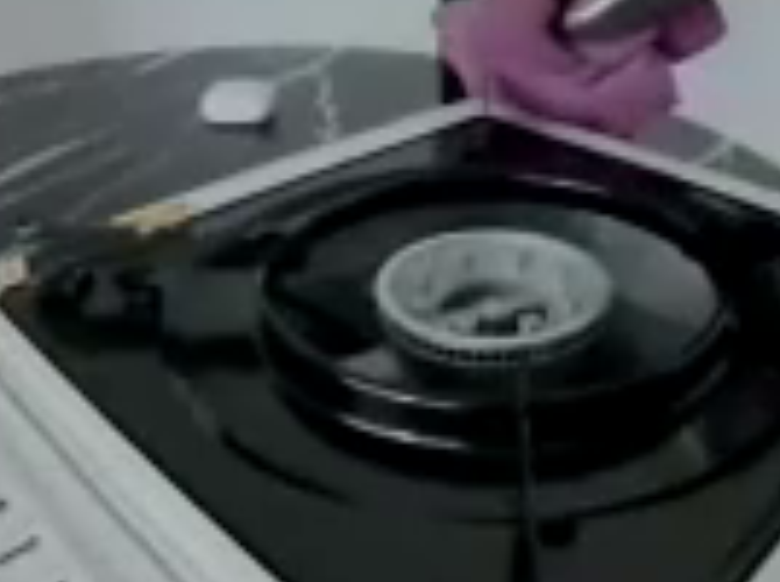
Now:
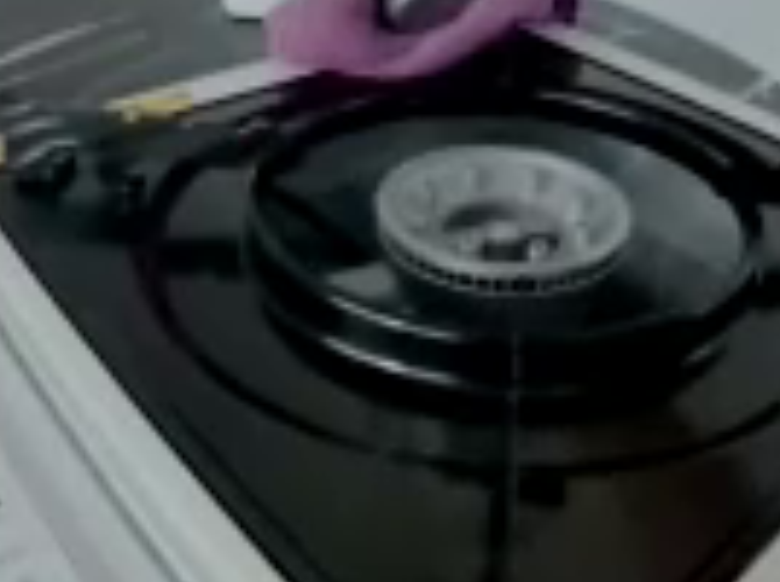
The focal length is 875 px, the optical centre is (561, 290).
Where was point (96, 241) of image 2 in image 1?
[123, 347]
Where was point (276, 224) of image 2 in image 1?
[287, 317]
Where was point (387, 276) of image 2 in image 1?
[390, 357]
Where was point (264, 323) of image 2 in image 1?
[285, 408]
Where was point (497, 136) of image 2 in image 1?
[480, 220]
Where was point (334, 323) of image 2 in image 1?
[350, 402]
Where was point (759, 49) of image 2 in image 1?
[719, 111]
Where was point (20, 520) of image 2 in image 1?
out of view
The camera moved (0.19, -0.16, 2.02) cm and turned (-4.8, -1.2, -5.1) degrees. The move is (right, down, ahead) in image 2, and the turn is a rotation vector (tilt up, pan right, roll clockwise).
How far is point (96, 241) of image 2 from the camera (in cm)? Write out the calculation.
Same point in image 1: (123, 347)
Lens distortion: too large to triangulate
Depth by eye ≈ 20.0 cm
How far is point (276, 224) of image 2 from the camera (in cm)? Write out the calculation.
Same point in image 1: (287, 317)
Lens distortion: small
Corrected for the turn = (287, 317) rotated by (4.8, 1.2, 5.1) degrees = (308, 220)
Shift in x = 308 − 276 = 32 px
Pixels from centre = 308 − 561 = -253 px
Depth = (focal length × move right − pixels from centre × move ahead) / shift = (875 × 0.19 − (-253) × 2.02) / 32 = (166.25 − (-511.06)) / 32 = 677.31 / 32 = 21.2 cm
